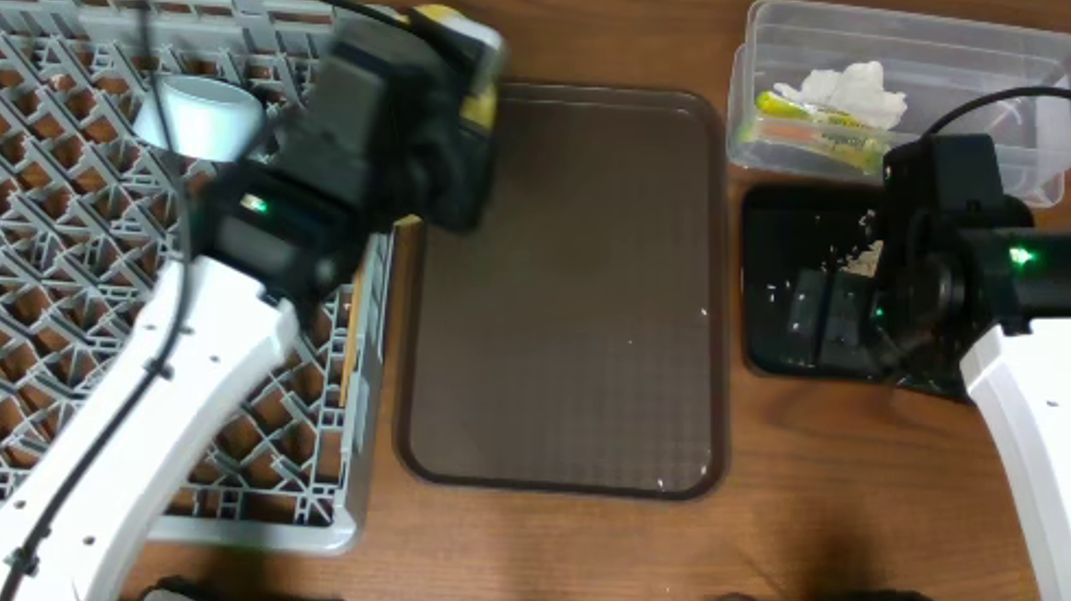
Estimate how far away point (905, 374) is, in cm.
66.5
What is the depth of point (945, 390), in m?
0.660
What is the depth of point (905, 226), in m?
0.595
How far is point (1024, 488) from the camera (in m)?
0.474
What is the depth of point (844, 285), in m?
0.683
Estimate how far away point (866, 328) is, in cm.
66.5
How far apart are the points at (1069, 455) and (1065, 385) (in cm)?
3.4
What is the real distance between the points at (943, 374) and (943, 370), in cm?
0.3
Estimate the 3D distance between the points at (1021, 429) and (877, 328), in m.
0.174
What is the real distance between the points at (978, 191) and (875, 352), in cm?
14.0
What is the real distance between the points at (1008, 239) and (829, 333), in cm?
18.3
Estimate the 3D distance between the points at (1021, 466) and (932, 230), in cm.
14.4
